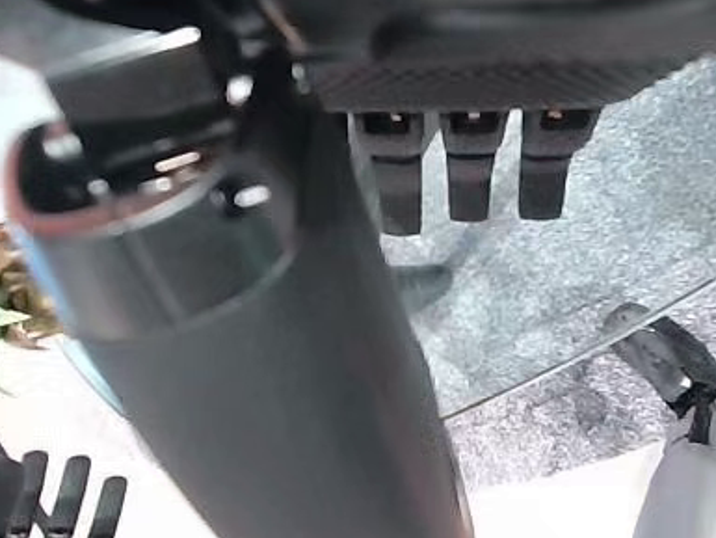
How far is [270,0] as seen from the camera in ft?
0.154

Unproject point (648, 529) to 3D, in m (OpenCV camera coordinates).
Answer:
(0.190, 0.172, 0.351)

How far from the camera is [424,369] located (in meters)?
0.083

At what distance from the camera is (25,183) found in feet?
0.177

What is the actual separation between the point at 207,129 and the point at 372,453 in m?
0.044

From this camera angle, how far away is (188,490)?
75 mm

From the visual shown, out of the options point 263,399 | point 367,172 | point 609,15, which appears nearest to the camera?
point 609,15

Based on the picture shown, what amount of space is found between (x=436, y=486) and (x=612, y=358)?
65.8cm

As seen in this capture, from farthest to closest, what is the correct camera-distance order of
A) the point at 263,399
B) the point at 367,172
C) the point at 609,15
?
the point at 367,172 → the point at 263,399 → the point at 609,15

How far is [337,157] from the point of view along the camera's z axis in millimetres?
66

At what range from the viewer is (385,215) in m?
0.147

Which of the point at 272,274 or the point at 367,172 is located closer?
the point at 272,274

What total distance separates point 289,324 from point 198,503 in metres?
0.034

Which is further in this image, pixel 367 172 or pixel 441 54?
pixel 367 172

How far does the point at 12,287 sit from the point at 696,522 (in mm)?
414

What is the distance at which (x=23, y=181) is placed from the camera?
5.4cm

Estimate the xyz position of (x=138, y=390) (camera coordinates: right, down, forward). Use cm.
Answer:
(-2.4, 1.3, 6.3)

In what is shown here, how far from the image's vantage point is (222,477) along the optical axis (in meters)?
0.071

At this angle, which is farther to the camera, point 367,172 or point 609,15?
point 367,172

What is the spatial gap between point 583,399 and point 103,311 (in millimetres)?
734

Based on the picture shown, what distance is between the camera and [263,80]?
55 mm

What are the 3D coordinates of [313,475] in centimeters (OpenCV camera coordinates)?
(-0.6, 2.6, 7.1)
